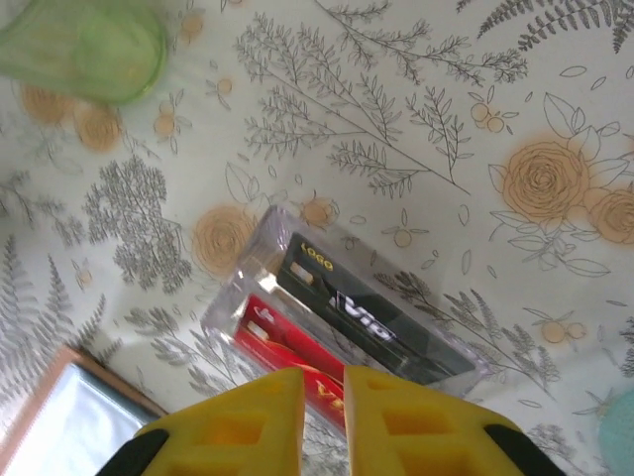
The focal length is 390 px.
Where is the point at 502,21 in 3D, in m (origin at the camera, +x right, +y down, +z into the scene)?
(0.096, -0.114, 0.201)

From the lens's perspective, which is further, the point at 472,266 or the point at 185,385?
the point at 185,385

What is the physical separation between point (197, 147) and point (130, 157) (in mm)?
43

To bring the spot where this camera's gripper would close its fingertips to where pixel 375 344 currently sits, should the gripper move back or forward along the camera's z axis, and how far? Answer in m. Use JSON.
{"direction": "forward", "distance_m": 0.080}

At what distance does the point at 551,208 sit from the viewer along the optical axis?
7.77 inches

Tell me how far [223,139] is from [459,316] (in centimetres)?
16.2

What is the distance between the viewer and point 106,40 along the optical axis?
0.184 meters

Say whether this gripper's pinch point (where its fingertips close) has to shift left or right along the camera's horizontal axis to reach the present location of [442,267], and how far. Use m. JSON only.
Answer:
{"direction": "right", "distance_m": 0.063}

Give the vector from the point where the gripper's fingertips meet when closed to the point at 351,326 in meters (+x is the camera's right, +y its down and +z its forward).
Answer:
(0.013, 0.005, 0.083)

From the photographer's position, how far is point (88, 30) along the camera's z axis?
17.1cm

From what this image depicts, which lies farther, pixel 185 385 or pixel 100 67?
pixel 185 385

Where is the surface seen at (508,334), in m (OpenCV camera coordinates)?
(0.098, 0.050, 0.199)

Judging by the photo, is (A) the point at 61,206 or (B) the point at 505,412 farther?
(A) the point at 61,206

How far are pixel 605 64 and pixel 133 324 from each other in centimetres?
29.3

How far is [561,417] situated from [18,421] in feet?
1.024

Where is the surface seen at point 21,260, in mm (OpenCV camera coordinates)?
(-186, 14, 238)

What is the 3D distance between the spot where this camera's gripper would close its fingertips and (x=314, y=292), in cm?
8.5

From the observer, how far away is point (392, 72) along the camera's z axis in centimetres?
20.9

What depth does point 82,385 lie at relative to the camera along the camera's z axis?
0.216 metres

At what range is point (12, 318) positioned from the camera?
0.782 ft

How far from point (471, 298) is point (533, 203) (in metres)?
0.059

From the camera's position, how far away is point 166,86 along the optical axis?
0.226 meters

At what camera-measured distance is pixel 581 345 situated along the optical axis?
0.639ft

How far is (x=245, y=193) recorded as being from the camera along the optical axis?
21.9 cm

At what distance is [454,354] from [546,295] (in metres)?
0.085
